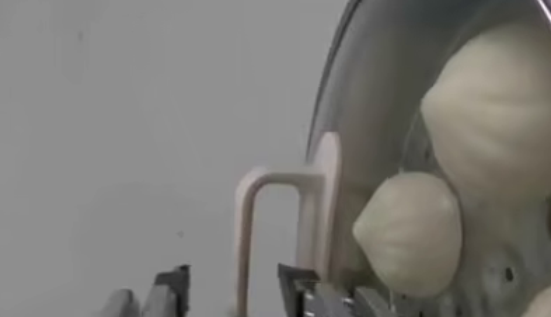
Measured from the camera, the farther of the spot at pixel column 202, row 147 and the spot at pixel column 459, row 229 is the spot at pixel column 202, row 147.
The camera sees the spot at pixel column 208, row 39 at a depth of 549 millimetres.
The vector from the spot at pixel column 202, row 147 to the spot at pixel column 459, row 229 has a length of 337 millimetres.
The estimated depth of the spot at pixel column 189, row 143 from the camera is 552 millimetres.
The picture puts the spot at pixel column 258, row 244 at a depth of 577 millimetres.
